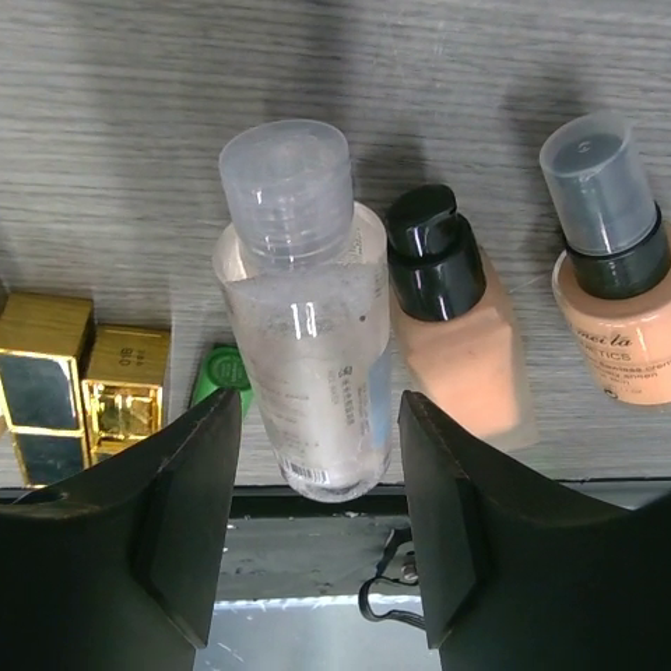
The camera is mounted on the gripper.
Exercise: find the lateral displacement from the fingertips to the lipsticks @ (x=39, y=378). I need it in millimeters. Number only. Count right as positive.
-77

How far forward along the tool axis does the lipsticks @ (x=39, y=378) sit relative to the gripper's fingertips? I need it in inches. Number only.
0.2

